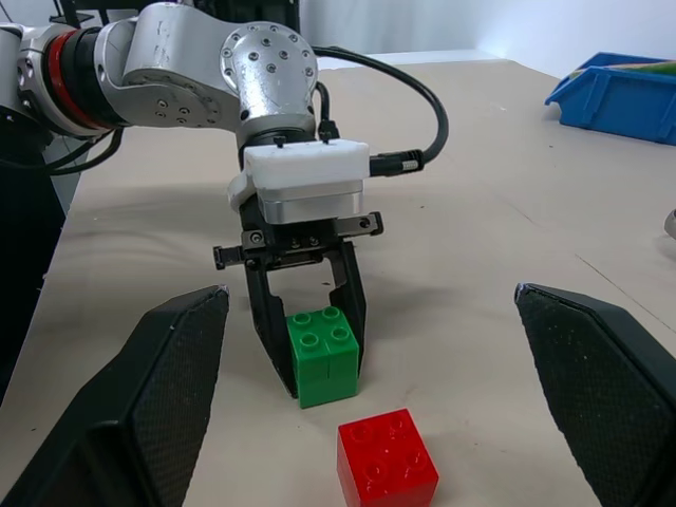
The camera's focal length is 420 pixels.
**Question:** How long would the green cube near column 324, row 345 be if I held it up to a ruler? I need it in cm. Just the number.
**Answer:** 4.6

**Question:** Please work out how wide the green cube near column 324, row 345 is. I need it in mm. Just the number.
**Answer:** 29

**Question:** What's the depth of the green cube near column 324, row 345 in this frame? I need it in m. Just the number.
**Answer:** 0.190

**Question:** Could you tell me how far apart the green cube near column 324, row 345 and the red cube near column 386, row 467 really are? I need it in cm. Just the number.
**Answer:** 6.1

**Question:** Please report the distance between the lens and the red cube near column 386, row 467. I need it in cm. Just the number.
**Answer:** 14.2

